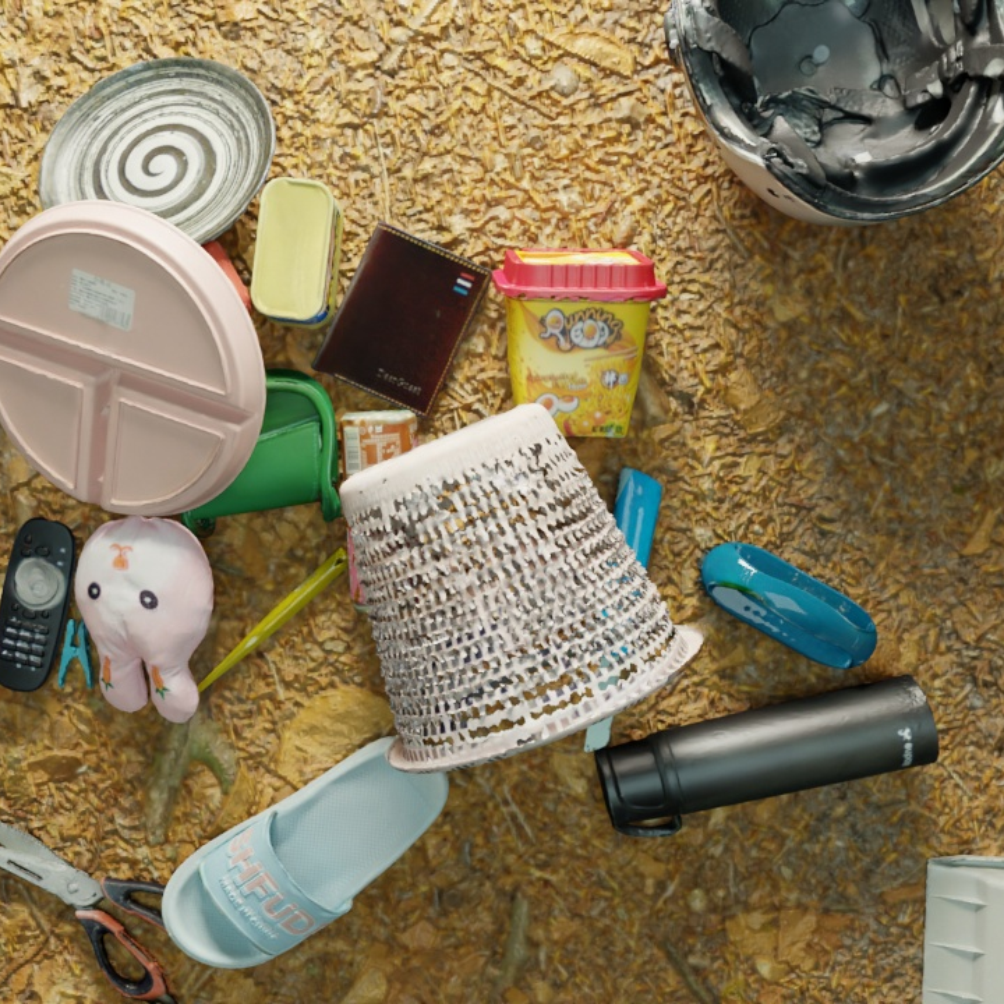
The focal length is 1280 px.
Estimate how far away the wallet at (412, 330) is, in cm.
95.9
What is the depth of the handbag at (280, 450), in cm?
95.2
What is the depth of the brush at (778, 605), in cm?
94.7
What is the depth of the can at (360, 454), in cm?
95.3
